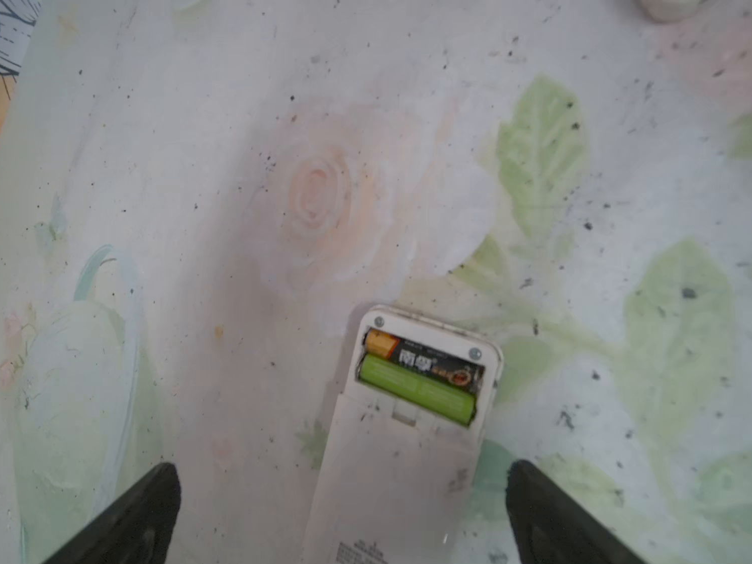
From the wrist camera's point of view, how high or low is the black battery at (435, 360) relative to the gripper's aim in mm?
Answer:
up: 8 millimeters
How much further along its pointing direction must the tool tip go to reach the level of the black battery at (435, 360)?
A. 179 millimeters B. 86 millimeters C. 41 millimeters
Answer:
C
Quick one: depth of the lime green battery at (417, 391)?
A. 12 millimeters B. 27 millimeters C. 126 millimeters D. 58 millimeters
Answer:
C
Please check if the fingers are aligned to the lime green battery at (417, 391) within 17 millimeters.
A. No B. Yes
Answer:
A
